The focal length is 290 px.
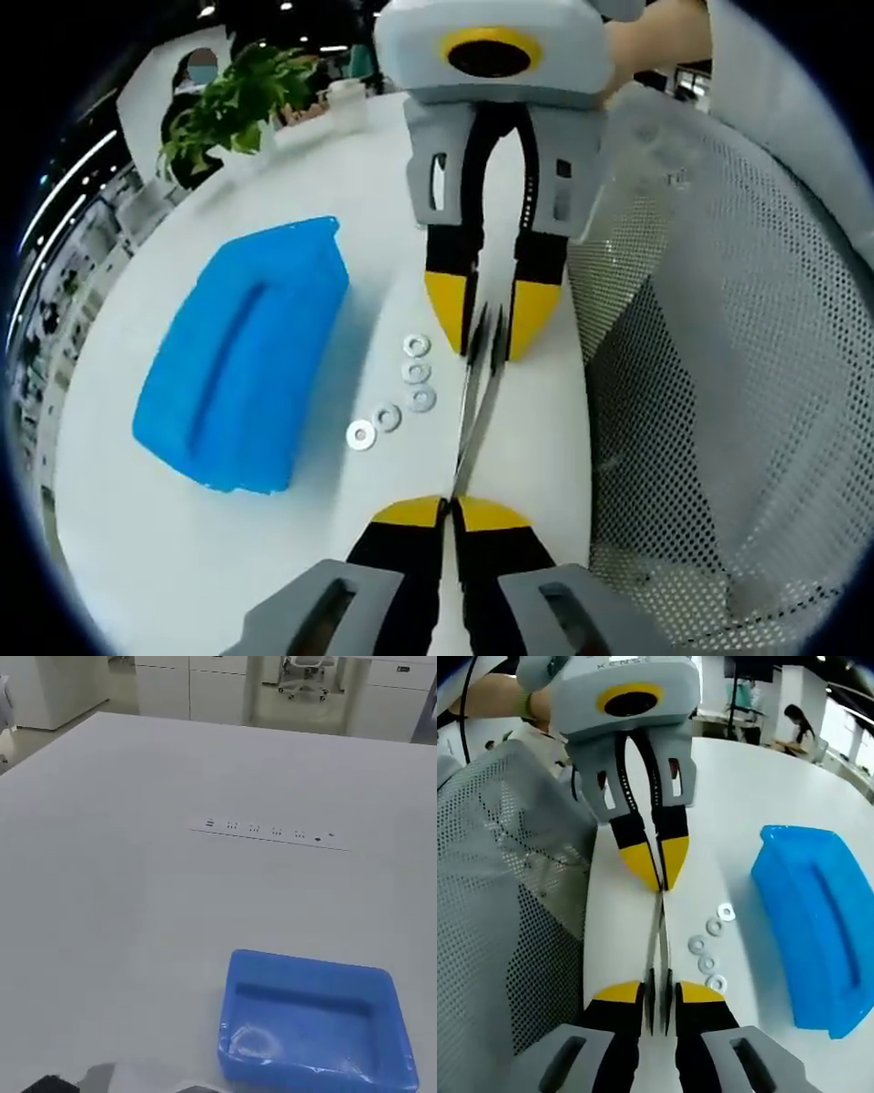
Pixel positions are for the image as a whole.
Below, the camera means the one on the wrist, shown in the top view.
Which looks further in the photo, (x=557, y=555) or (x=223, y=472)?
(x=557, y=555)

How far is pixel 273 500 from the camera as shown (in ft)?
0.400

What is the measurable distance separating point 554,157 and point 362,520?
0.182 meters

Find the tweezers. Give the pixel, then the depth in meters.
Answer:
(474,396), 0.148 meters

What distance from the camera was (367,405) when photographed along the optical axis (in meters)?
0.150

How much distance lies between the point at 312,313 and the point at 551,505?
0.163m

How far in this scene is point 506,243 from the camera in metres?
0.211

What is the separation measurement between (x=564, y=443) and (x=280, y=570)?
0.167m

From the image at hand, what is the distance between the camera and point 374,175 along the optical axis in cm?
30.8

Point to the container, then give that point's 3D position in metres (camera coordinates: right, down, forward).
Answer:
(244,362), at (-0.149, 0.005, 0.167)

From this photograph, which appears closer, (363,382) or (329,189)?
(363,382)

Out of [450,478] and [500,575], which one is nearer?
[500,575]

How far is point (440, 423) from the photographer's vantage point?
0.466ft

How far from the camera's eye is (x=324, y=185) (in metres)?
0.314

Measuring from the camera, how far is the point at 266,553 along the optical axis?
0.345 ft

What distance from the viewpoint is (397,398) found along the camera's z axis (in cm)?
15.1

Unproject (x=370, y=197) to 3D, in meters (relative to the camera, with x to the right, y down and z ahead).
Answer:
(-0.091, -0.173, 0.273)

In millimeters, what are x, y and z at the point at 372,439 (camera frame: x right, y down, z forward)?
(-41, 43, 139)

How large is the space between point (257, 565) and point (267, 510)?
3.7cm
